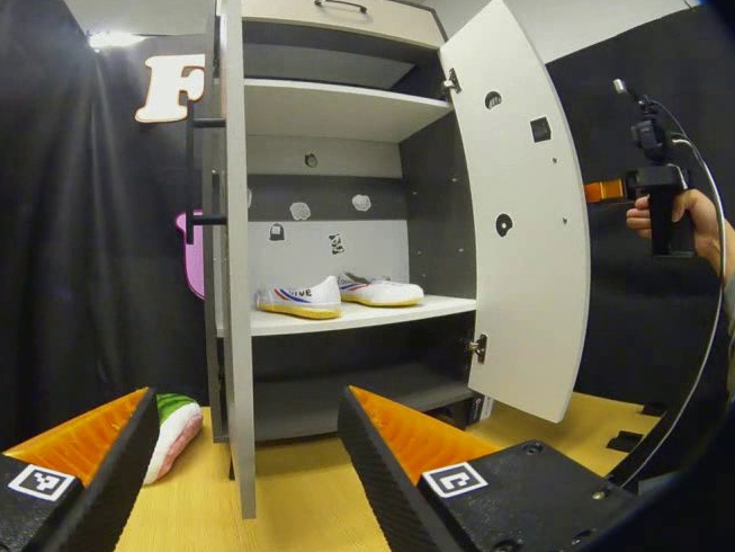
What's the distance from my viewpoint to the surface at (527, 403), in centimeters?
53.9cm
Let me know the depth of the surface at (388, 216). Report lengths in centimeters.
89.0cm
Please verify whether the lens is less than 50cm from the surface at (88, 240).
No
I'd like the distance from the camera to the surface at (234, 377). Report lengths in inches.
9.8in
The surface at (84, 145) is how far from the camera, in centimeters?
78.5cm
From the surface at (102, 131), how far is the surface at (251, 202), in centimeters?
65.7cm
